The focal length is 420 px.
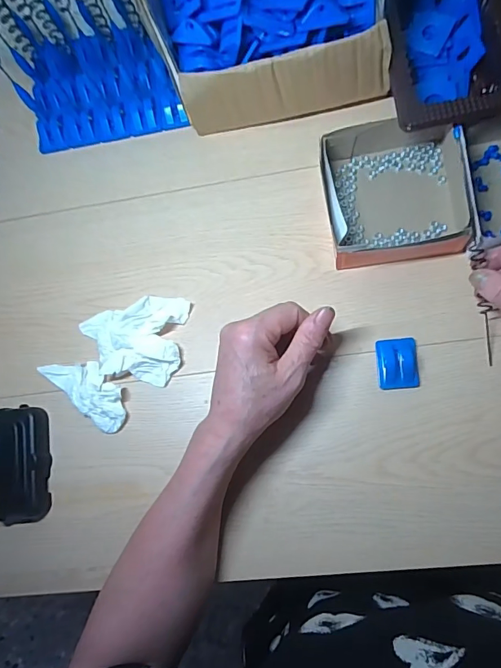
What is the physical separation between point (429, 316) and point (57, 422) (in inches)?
14.75

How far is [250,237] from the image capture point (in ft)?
1.471

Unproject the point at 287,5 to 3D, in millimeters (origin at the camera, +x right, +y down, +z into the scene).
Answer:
(35, -279, 420)

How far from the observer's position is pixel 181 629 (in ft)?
1.028

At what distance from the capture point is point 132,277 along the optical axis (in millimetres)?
451

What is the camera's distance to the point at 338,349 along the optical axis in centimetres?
39.2

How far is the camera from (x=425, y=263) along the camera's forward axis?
387 mm

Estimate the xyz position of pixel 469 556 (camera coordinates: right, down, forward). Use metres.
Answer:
(0.187, 0.191, 0.320)

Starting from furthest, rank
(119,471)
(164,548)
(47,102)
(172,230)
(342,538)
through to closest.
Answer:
(47,102), (172,230), (119,471), (342,538), (164,548)

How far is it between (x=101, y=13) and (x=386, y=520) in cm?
54.8

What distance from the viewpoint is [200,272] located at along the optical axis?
0.442 meters

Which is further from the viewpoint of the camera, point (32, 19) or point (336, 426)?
point (32, 19)

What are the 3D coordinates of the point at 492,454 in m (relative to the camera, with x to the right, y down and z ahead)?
(0.211, 0.106, 0.339)

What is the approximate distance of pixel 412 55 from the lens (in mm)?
454

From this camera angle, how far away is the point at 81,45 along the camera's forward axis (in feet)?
1.589

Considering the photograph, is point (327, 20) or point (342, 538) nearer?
point (342, 538)

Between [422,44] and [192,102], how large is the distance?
0.755ft

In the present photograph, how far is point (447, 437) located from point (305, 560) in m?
0.167

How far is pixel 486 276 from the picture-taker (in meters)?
0.341

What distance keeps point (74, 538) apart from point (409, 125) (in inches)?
19.41

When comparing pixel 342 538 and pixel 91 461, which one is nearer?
pixel 342 538

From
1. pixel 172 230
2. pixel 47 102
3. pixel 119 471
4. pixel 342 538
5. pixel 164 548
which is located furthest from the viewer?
pixel 47 102

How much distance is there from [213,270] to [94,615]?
326 mm
